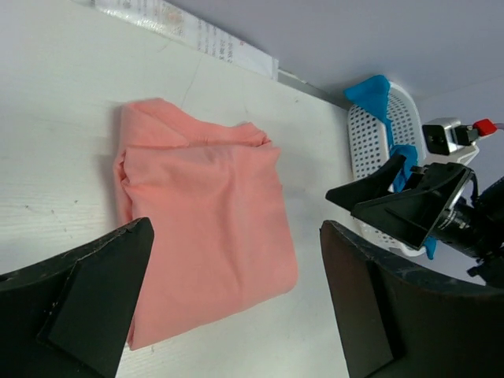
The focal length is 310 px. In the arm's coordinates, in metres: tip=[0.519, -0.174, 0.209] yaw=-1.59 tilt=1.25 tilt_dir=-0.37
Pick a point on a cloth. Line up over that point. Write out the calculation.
Cloth: pixel (203, 181)
Going straight down, the gripper lands at: (93, 242)
Offset right in the picture ≈ 0.091 m
Offset up in the picture ≈ 0.066 m
Picture right, in the arm's axes = (cos(yaw), sin(yaw)) = (cos(-1.59), sin(-1.59)) = (-0.019, -1.000)
Picture up, in the arm's axes = (-sin(yaw), cos(yaw)) = (1.000, -0.019)
Move = offset right * picture right + offset up * picture up = 0.091 * (-0.019, -1.000) + 0.066 * (1.000, -0.019) = (0.064, -0.092) m
New position = tip + move = (0.519, -0.174) + (0.064, -0.092) = (0.583, -0.266) m
Length of the move = sqrt(0.064^2 + (-0.092)^2) = 0.112 m
Lined up before moving (within 0.02 m)? 0.112 >= 0.02, so no
